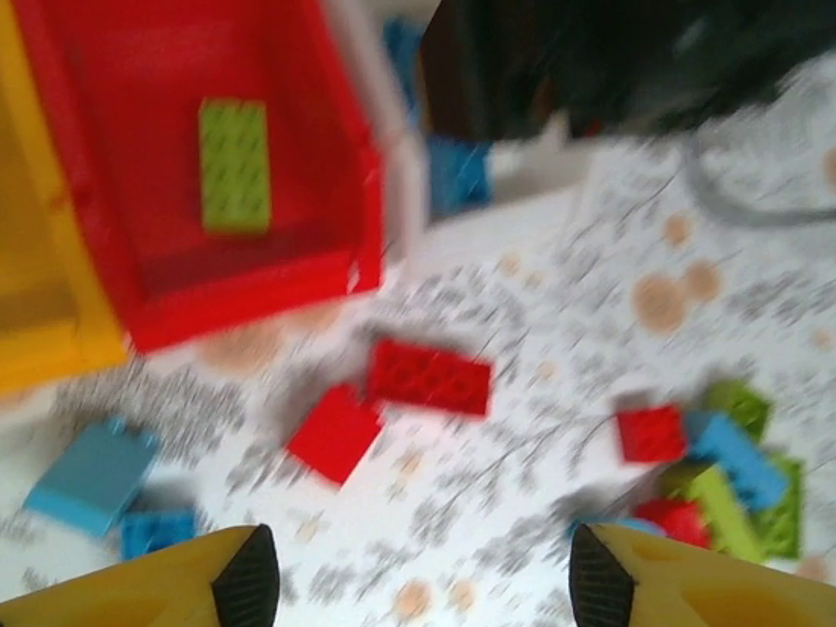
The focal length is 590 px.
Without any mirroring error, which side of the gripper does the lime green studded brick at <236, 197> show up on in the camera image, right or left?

left

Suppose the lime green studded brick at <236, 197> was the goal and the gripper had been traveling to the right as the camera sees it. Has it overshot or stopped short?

overshot

